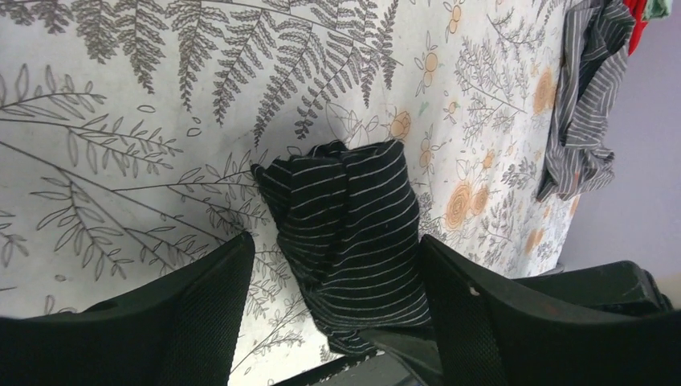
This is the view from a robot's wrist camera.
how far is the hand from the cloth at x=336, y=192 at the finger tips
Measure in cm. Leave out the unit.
3.4
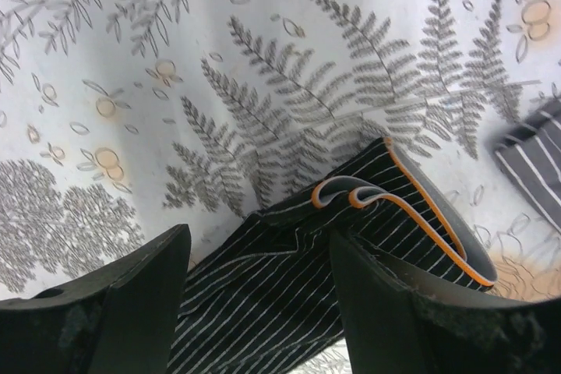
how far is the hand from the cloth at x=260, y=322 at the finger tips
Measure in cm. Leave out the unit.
5.0
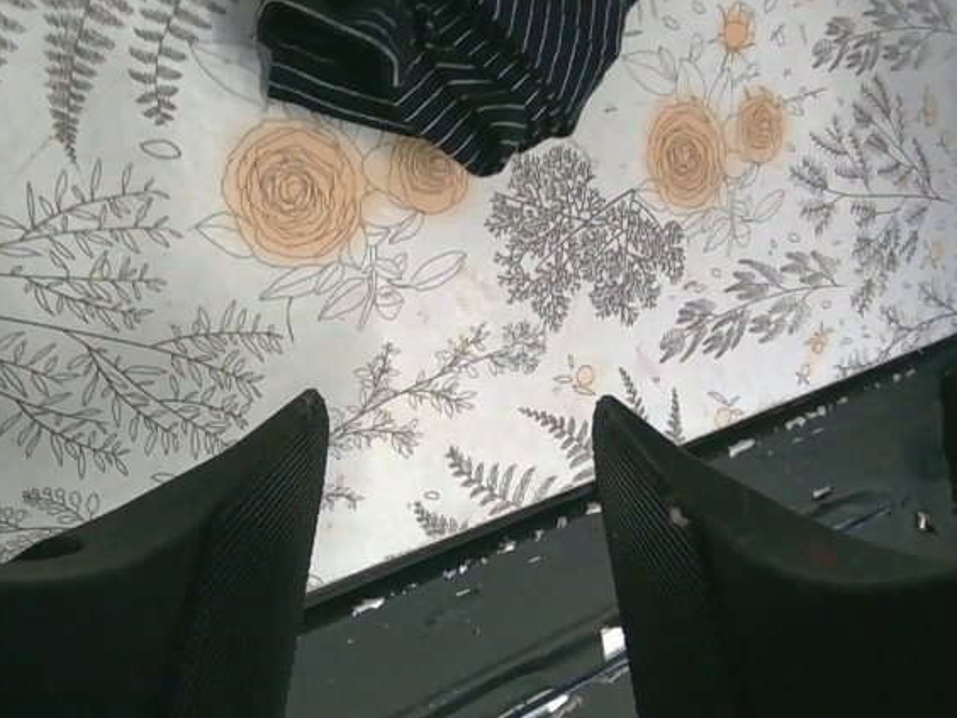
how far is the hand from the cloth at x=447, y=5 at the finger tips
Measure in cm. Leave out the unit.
10.9
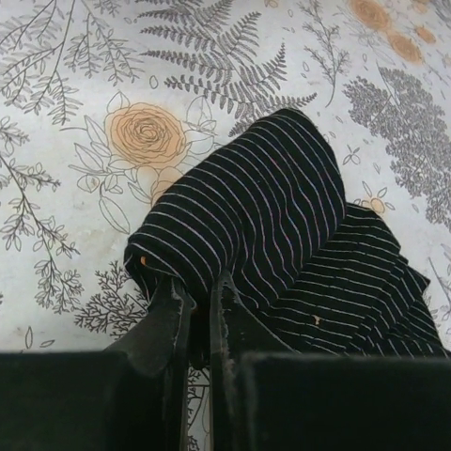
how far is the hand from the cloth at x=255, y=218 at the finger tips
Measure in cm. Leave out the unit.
3.0
